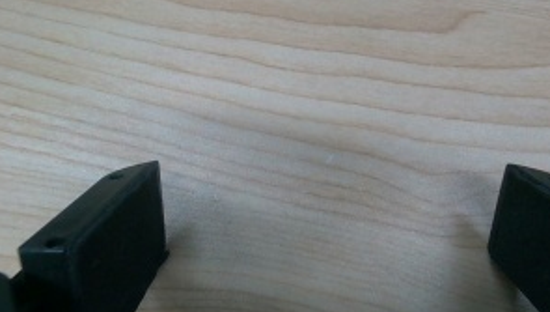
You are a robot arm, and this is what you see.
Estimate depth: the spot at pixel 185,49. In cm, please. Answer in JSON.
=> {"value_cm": 13.4}
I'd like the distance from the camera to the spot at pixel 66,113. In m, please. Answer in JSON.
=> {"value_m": 0.123}
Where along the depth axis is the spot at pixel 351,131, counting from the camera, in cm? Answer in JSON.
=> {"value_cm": 11.7}
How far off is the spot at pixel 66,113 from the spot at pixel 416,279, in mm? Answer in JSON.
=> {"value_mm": 109}
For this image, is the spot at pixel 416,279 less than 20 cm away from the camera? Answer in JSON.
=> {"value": true}
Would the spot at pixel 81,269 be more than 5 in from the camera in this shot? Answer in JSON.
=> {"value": false}
